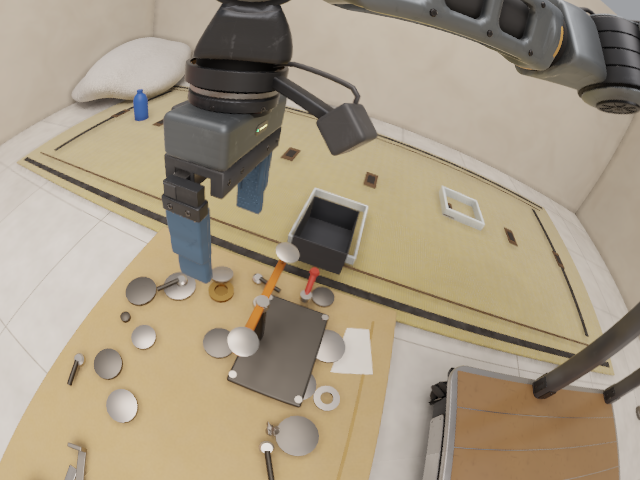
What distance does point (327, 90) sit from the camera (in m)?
2.02

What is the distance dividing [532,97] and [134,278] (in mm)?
2559

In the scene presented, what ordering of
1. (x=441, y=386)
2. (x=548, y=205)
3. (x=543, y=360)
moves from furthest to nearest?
(x=548, y=205) > (x=543, y=360) > (x=441, y=386)

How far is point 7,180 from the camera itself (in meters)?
0.78

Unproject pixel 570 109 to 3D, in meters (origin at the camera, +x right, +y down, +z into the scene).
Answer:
(1.967, -1.025, 1.460)

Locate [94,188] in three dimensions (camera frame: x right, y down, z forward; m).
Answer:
(-0.885, -0.202, 0.865)

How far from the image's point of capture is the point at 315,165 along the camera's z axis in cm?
128.2

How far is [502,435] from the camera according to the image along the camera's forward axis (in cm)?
42.7

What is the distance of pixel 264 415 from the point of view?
47.8 centimetres

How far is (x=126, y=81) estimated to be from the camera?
1.38 metres

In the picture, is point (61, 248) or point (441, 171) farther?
point (441, 171)

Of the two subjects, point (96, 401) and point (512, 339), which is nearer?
point (96, 401)

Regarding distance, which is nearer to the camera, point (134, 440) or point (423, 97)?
point (134, 440)

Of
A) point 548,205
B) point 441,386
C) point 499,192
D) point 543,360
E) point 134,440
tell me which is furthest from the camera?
point 548,205

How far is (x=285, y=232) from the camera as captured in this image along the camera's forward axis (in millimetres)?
924

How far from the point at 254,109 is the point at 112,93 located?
1.99 m

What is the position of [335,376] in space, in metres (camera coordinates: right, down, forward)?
(0.034, 0.296, 0.570)

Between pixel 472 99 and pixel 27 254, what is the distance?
2643mm

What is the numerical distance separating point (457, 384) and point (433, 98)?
6.481 feet

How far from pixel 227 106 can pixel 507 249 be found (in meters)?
1.39

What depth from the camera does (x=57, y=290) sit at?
0.57m

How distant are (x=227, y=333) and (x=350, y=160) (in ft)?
3.54

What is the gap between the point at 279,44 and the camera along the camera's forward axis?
0.428ft
